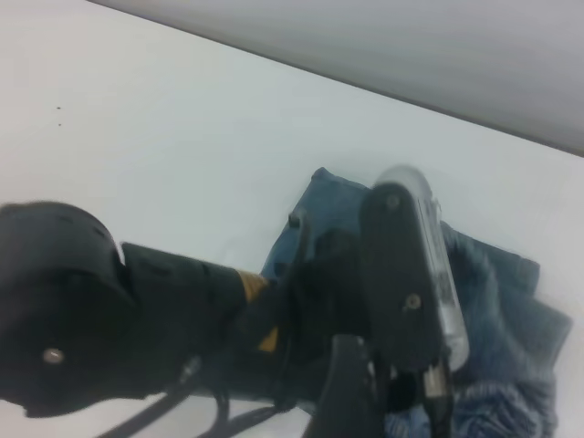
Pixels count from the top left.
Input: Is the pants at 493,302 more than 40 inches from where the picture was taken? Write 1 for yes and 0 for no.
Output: 0
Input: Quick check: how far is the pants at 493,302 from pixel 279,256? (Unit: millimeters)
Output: 193 millimeters.
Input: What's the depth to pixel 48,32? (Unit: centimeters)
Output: 74.8 centimeters.
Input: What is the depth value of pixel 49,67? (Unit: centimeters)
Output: 72.0 centimeters.
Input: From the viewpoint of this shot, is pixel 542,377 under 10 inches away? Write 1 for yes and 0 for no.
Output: 0
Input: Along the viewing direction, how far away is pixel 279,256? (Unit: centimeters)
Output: 53.1 centimeters.
